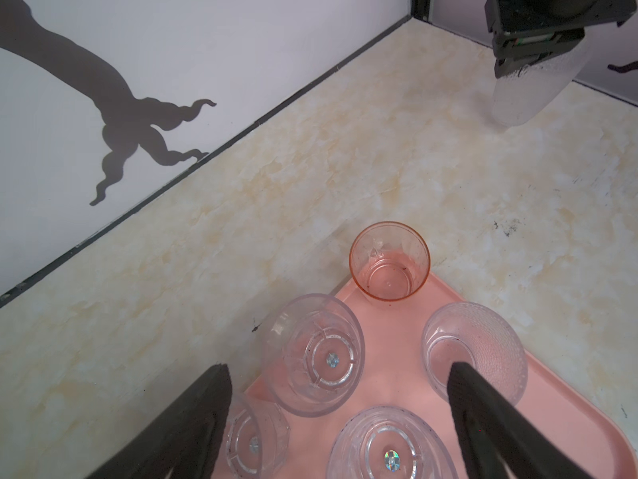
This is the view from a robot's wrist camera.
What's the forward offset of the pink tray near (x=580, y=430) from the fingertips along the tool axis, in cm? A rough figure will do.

7 centimetres

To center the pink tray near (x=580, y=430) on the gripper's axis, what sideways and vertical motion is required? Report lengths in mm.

right: 209 millimetres and down: 158 millimetres

